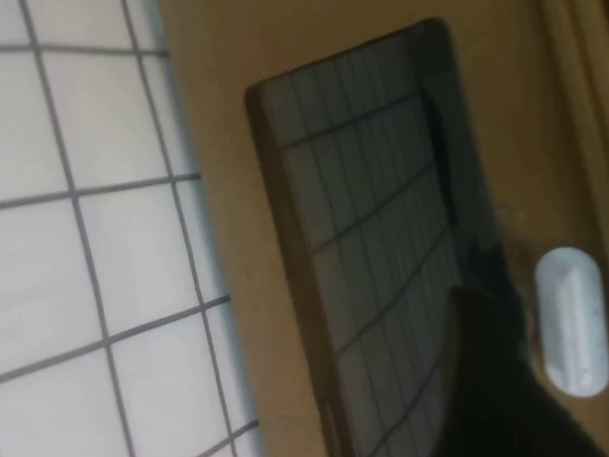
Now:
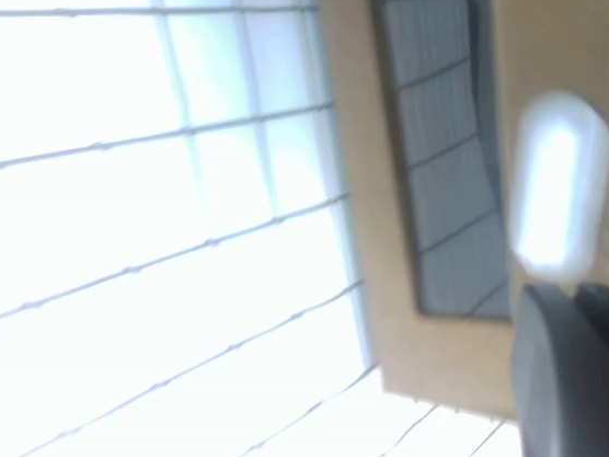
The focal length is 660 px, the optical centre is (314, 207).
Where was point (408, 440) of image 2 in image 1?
out of view
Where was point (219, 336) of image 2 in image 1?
out of view
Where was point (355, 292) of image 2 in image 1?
out of view
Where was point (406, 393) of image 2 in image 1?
out of view
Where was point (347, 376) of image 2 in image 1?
out of view
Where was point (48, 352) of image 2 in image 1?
out of view
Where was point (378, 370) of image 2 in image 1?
out of view
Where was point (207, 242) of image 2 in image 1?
out of view
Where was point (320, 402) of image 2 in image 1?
out of view
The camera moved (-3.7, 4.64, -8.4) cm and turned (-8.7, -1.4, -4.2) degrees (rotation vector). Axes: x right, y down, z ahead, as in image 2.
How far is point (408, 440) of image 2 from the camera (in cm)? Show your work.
In image 1: out of view, so can't triangulate
Estimated depth ~ 37.7 cm
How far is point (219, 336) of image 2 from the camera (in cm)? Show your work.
In image 1: out of view, so can't triangulate
Estimated depth ~ 27.9 cm
